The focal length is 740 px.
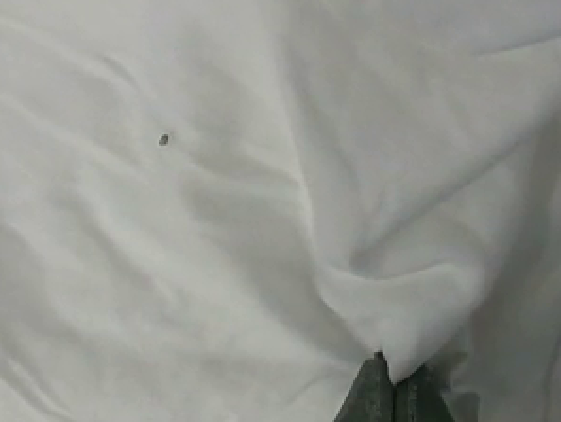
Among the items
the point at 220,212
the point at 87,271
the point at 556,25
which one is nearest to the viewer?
the point at 556,25

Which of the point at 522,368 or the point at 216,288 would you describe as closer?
the point at 522,368

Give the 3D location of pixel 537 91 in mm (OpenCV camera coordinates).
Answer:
(41, -19, 116)

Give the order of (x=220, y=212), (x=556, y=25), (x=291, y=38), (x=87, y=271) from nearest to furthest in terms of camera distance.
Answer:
(x=556, y=25) < (x=291, y=38) < (x=220, y=212) < (x=87, y=271)

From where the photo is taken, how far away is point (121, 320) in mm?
177

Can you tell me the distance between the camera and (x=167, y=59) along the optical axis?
0.14m

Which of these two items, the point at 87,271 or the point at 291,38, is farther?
the point at 87,271

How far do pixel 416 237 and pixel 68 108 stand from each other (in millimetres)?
75

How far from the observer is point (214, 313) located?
16.3 centimetres

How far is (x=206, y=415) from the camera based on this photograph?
6.99 inches

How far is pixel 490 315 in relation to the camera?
13.6 cm

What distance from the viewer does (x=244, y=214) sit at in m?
0.15

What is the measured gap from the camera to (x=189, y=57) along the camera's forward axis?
0.14m

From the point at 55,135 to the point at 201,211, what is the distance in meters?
0.04

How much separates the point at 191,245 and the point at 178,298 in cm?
1.5

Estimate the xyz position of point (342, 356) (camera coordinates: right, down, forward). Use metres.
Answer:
(0.013, 0.031, 0.153)

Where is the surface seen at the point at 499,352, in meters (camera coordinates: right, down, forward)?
(0.043, 0.028, 0.139)

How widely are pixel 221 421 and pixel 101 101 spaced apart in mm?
77

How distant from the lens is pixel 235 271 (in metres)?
0.16

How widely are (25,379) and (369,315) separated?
0.321 feet

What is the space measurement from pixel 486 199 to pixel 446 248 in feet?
0.04

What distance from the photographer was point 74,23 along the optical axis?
5.89 inches

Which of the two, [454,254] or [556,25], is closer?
[556,25]
